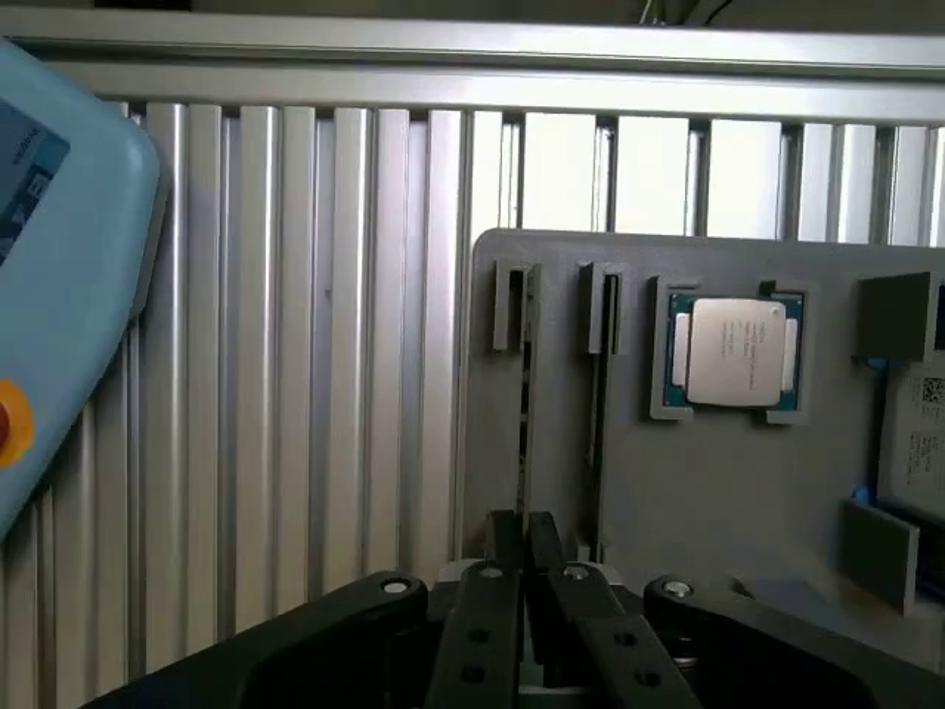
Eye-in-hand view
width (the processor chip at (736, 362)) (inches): 1.5
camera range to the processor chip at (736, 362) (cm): 22.7
